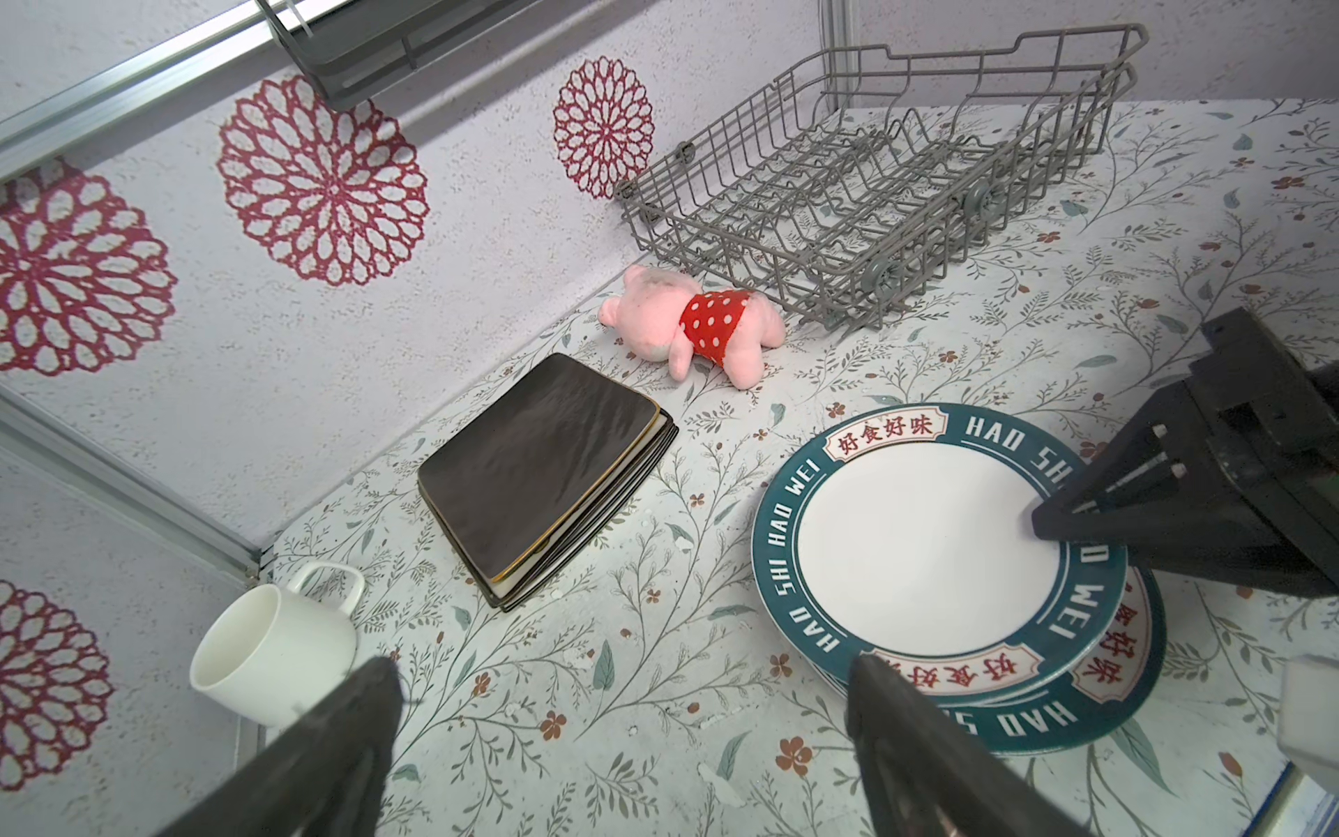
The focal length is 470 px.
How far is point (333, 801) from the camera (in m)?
0.073
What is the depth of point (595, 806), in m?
0.292
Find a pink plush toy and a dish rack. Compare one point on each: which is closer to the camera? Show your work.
Pink plush toy: at (671, 321), depth ≈ 49.8 cm
Dish rack: at (806, 204), depth ≈ 64.9 cm
Compare the depths: 49.8 < 64.9
Answer: pink plush toy
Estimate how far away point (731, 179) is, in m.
0.814
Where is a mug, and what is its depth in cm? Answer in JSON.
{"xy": [276, 649], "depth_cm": 37.5}
